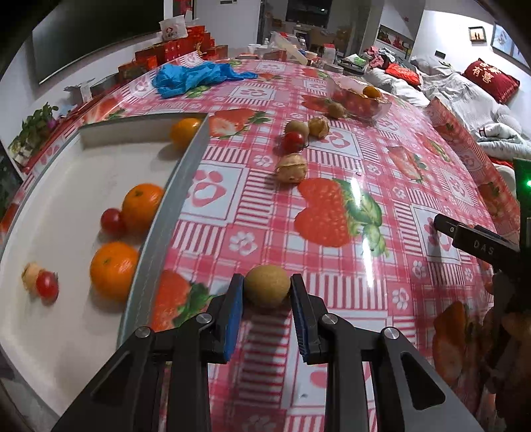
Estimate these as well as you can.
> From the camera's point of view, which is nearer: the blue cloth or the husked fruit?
the husked fruit
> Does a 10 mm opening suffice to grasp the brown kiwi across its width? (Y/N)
N
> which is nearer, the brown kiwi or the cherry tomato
the brown kiwi
